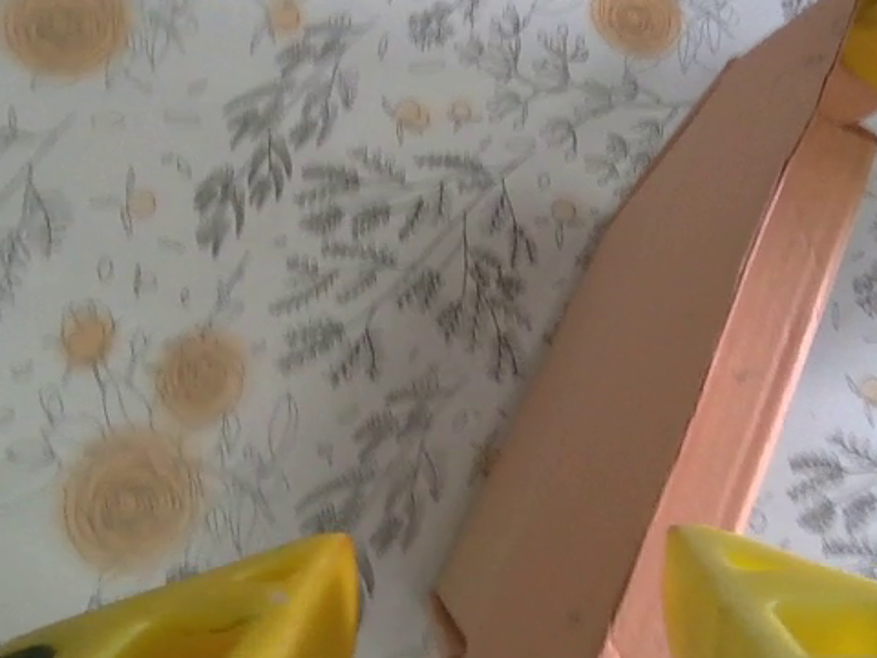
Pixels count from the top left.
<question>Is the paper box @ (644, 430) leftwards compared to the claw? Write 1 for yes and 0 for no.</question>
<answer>0</answer>
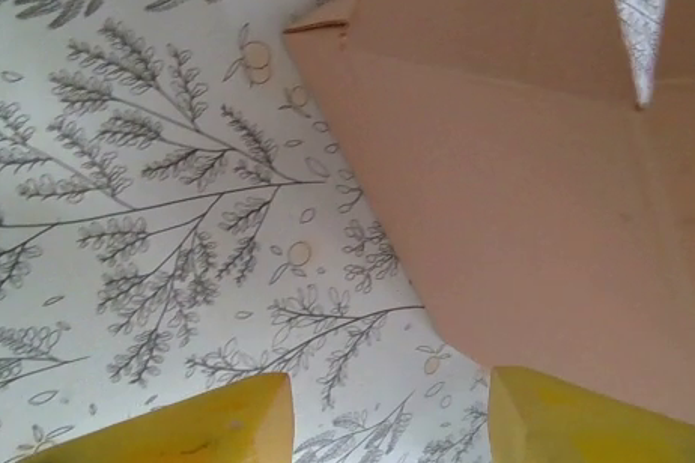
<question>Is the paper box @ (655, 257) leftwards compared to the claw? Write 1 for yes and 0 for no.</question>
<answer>0</answer>
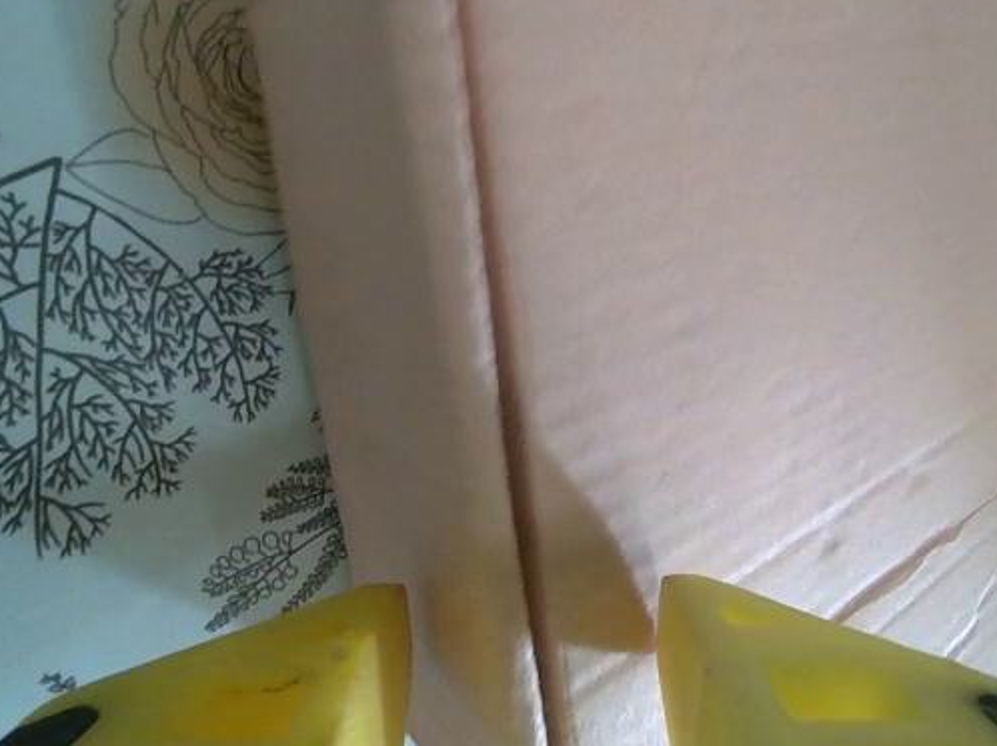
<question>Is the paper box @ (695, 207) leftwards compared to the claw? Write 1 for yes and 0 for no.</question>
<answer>0</answer>
